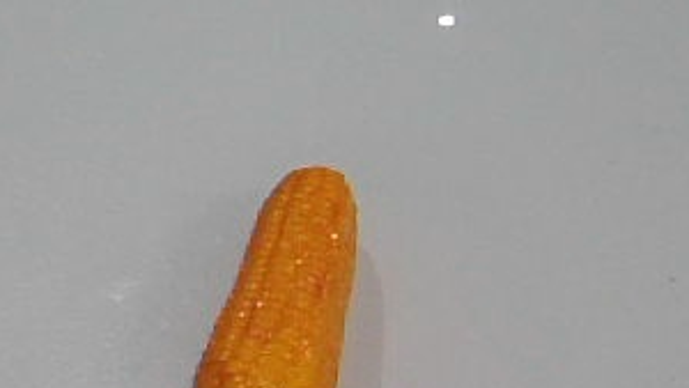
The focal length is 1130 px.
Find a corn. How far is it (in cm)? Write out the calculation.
Location: (269, 363)
Endpoints: (231, 295), (342, 338)
Size in the image = √((342 − 231)² + (338 − 295)²) = 119 px
Physical size ≈ 4.2 cm
Depth = focal length × physical size ÷ size in the image = 1130 × 4.2 ÷ 119 = 39.9 cm
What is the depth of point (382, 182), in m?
0.484
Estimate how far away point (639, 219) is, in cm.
46.4
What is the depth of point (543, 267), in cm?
44.9
